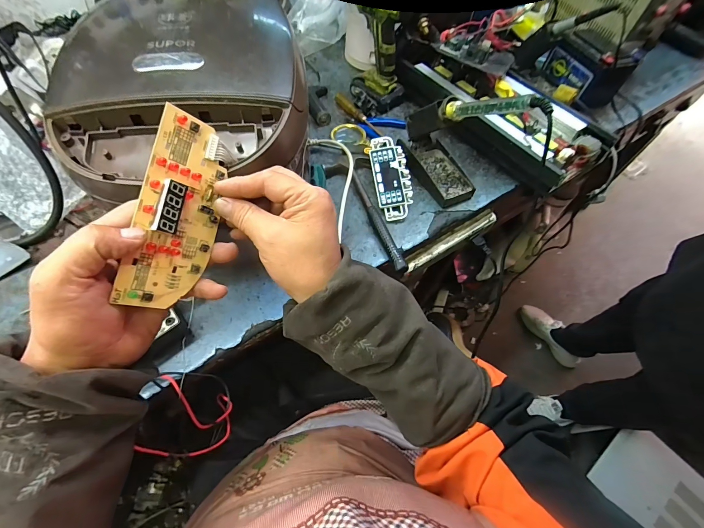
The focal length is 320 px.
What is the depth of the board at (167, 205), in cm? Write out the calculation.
Opposite edges: (202, 121), (149, 308)
True size ≈ 15.5 cm
Size in pixels = √((202 - 149)² + (308 - 121)²) = 194 px
Depth = focal length × true size / size in pixels = 320 × 15.5 / 194 = 25.6 cm
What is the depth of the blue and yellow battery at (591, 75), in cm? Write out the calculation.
Opposite edges: (547, 54), (623, 84)
True size ≈ 18.3 cm
Size in pixels = √((623 - 547)² + (84 - 54)²) = 82 px
Depth = focal length × true size / size in pixels = 320 × 18.3 / 82 = 71.4 cm
